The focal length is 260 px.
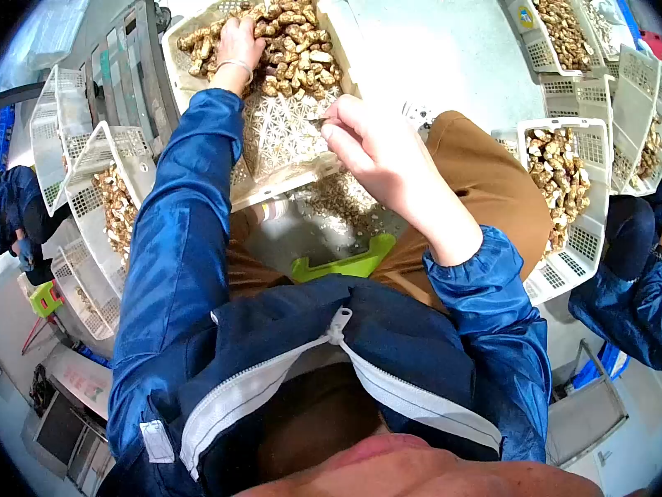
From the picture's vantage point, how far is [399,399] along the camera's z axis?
4.09 inches

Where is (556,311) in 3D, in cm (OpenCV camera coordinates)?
(110.7, 31.3, 85.1)

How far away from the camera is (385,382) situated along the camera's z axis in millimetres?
111

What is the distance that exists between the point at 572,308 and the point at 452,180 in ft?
2.975

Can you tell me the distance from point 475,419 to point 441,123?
537 mm

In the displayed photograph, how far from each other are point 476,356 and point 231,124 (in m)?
0.413

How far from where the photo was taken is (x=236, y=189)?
21.18 inches

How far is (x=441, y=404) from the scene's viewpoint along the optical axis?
96mm

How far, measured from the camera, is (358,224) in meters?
0.808

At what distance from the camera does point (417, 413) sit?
9.7 centimetres

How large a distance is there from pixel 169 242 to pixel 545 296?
2.630 feet

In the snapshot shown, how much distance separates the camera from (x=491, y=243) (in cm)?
21.1

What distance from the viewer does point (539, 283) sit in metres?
0.540

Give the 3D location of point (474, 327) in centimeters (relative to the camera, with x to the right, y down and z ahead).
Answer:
(16.2, 9.0, 24.7)

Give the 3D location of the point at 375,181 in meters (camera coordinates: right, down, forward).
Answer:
(0.035, -0.054, 0.197)

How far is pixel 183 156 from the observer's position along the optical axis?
0.796 feet
